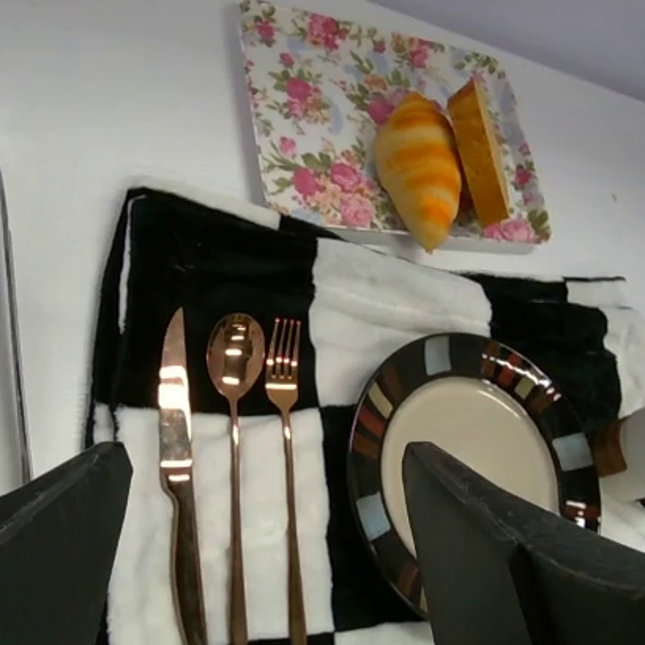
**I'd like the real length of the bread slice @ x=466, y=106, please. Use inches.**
4.4

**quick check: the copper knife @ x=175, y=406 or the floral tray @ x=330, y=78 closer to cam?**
copper knife

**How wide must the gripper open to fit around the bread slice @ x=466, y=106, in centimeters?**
3.0

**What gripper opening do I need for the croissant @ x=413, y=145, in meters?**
0.063

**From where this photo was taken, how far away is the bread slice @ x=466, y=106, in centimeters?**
48.9

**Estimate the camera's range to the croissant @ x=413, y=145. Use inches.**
19.5

